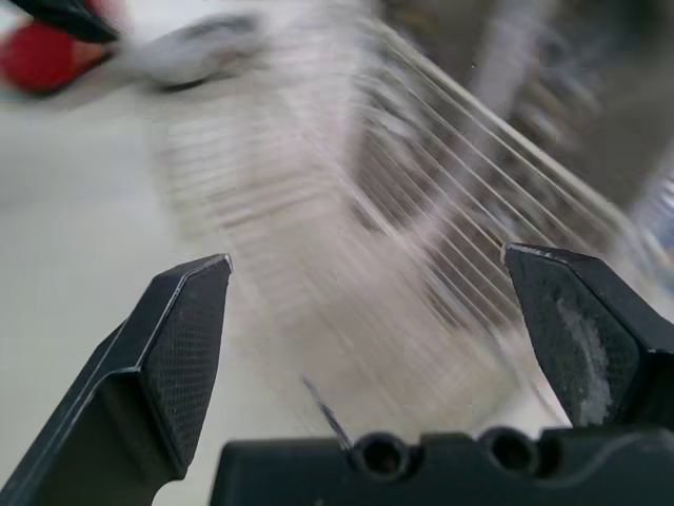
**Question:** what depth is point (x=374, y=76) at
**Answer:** 275 mm

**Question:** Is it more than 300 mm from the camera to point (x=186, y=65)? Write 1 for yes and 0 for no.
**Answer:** 1

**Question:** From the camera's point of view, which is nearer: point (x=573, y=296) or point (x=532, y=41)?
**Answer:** Point (x=573, y=296)

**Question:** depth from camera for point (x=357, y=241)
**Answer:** 386 mm

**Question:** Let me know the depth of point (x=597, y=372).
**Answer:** 66 mm

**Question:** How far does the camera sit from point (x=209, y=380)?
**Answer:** 85 mm

